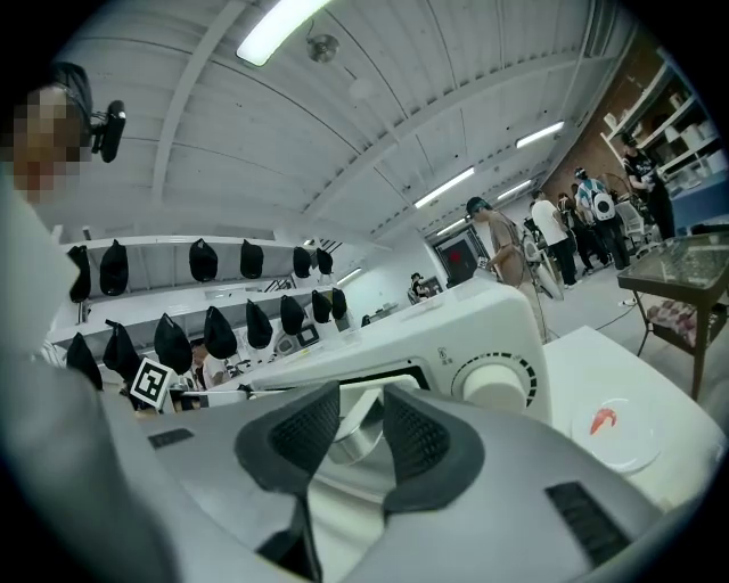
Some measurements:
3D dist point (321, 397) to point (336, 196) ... 254 cm
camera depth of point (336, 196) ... 215 cm
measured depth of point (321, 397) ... 9 cm
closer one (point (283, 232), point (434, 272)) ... point (283, 232)
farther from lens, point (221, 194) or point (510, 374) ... point (221, 194)
